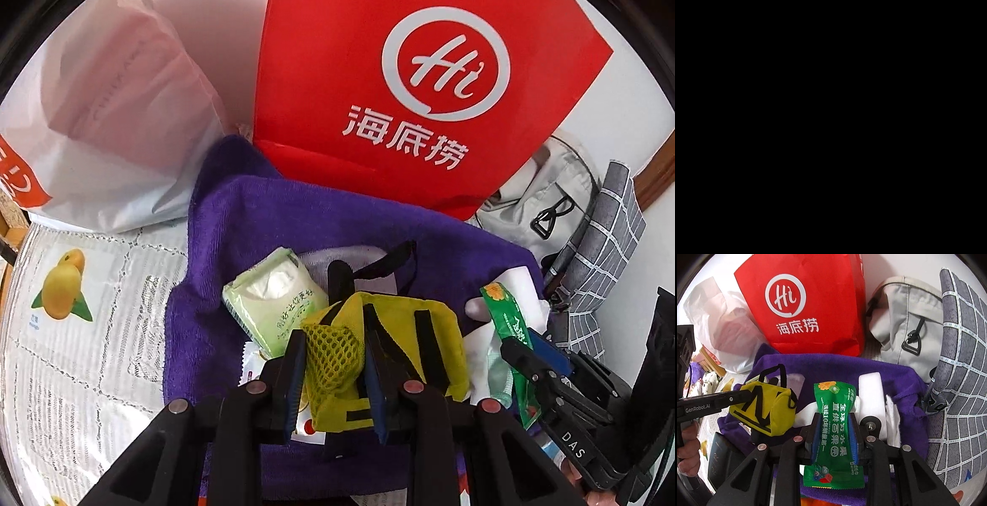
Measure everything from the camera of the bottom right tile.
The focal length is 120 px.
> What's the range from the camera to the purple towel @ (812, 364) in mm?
222mm
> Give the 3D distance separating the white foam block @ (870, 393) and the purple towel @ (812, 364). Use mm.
132mm
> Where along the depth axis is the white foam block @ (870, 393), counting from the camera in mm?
130mm
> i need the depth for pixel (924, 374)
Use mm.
159mm
